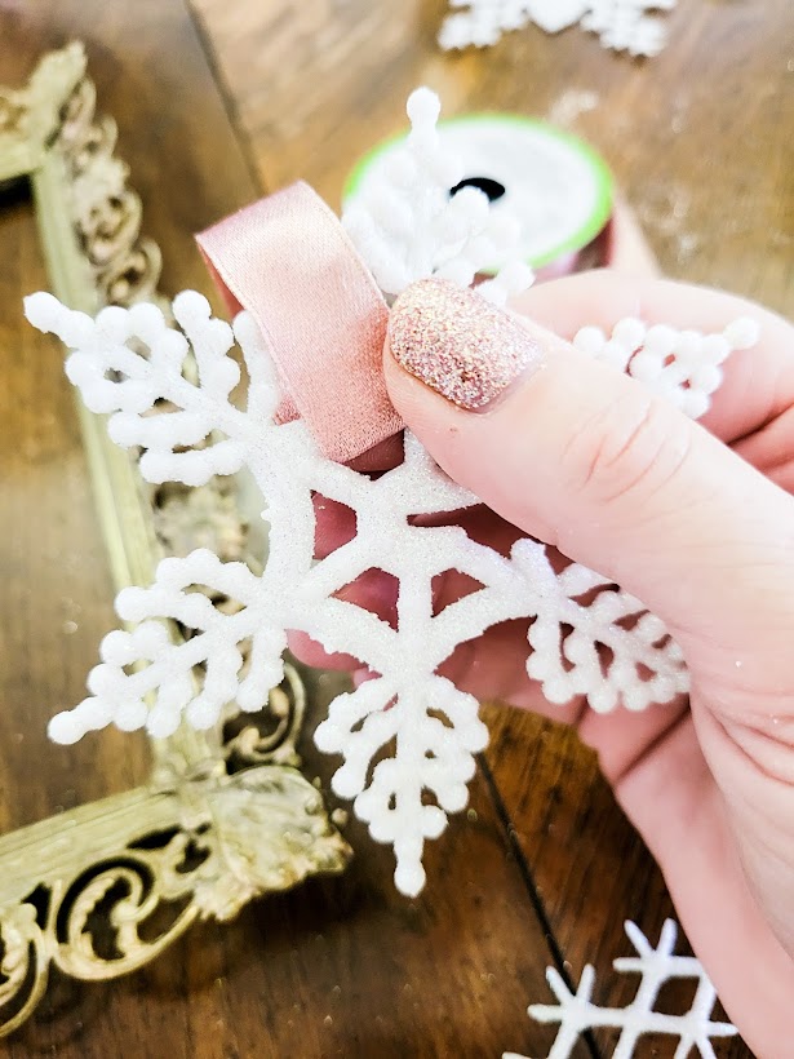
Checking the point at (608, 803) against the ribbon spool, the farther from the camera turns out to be the ribbon spool.
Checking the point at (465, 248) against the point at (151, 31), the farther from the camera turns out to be the point at (151, 31).
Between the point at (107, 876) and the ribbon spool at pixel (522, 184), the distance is 0.192 m.
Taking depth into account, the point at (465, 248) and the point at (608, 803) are 0.122 m apart.
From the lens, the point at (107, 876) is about 0.276 m away.
